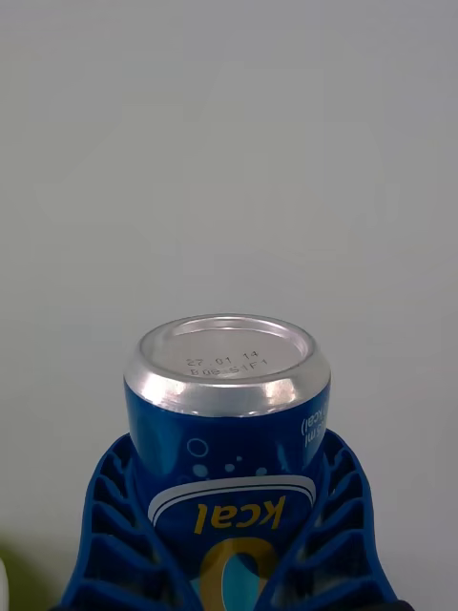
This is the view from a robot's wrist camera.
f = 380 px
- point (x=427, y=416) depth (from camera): 0.215 m.
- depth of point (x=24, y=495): 0.261 m.
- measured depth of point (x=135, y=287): 0.207 m.
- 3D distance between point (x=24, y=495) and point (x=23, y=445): 0.046 m.
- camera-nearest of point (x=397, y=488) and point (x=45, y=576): Point (x=397, y=488).
